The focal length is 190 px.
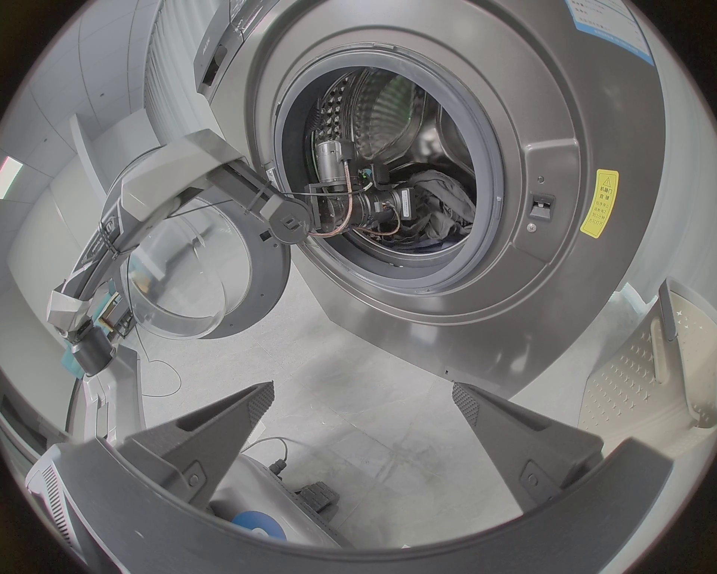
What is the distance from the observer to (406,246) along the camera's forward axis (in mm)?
360

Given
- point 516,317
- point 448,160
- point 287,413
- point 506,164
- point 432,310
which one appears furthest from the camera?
point 287,413

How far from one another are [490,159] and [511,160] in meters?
0.02

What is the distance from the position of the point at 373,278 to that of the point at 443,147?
12.63 inches

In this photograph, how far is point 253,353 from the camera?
28.24 inches

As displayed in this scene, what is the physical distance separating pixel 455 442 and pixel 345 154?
59.6cm

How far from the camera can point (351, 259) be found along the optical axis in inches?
14.15

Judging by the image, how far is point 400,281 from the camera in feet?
1.02

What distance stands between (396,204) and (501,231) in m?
0.18

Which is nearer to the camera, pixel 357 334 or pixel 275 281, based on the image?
pixel 275 281

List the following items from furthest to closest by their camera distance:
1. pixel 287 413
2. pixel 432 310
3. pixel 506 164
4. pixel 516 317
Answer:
pixel 287 413, pixel 432 310, pixel 516 317, pixel 506 164

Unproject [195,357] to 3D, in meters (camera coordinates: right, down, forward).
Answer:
(-0.858, 0.373, 0.797)

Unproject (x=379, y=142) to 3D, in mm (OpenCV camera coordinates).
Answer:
(54, -368, 423)

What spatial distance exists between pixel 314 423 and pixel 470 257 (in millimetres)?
555

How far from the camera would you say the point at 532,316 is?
0.18 metres

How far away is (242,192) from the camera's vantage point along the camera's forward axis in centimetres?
19.3

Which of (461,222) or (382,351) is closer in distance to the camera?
(461,222)

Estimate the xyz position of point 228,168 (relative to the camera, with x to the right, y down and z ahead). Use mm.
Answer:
(-151, -136, 176)

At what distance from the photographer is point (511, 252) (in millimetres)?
157

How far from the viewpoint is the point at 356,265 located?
1.168ft

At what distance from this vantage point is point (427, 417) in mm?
406

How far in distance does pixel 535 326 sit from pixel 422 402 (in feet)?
1.18

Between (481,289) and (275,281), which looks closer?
(481,289)
